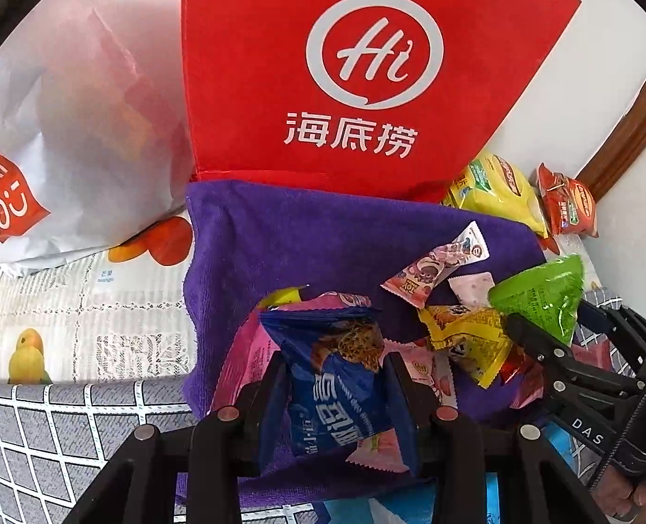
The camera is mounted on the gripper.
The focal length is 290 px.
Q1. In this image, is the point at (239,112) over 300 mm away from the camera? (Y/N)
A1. N

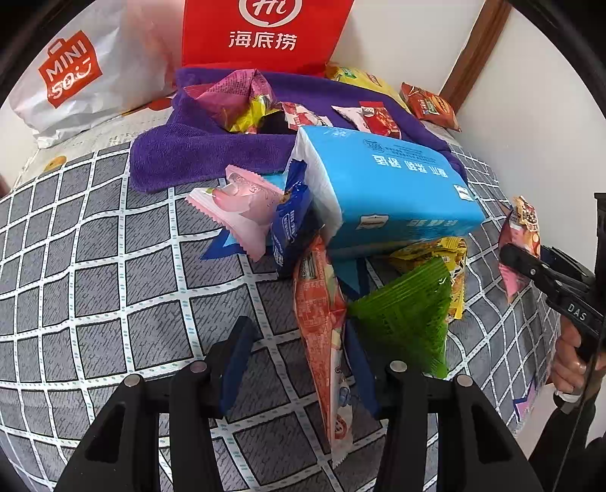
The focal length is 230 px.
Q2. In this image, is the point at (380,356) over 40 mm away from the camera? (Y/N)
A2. Y

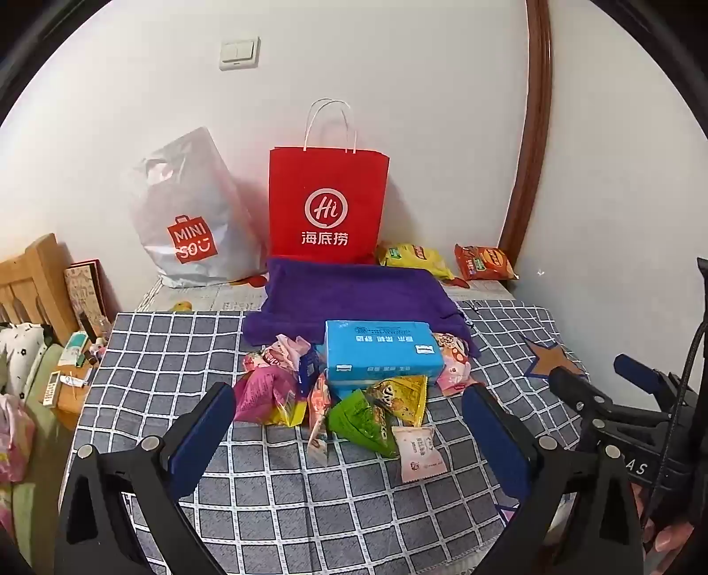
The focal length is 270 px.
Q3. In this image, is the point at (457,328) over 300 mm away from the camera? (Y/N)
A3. Y

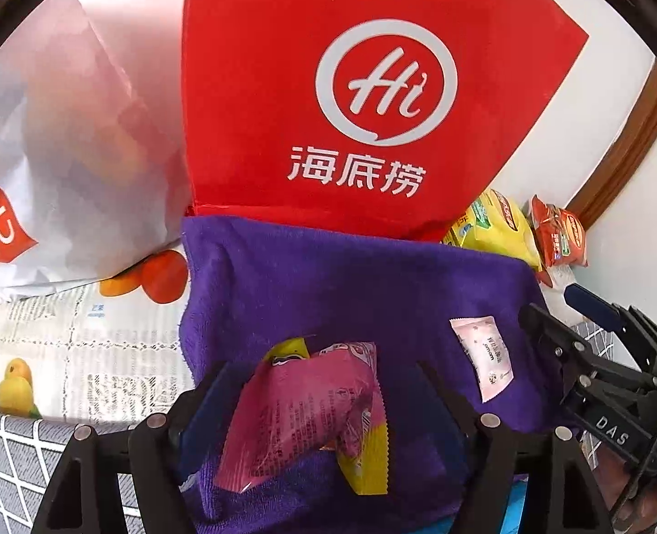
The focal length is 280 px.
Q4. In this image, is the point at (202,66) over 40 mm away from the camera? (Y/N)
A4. Y

